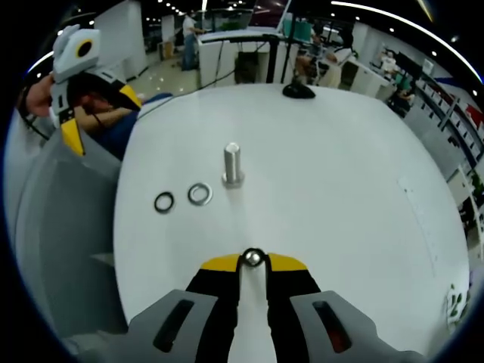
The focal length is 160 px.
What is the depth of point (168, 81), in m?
2.406
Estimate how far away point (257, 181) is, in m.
0.237
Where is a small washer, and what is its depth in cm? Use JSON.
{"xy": [200, 185], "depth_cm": 22.8}
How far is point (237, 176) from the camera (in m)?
0.216
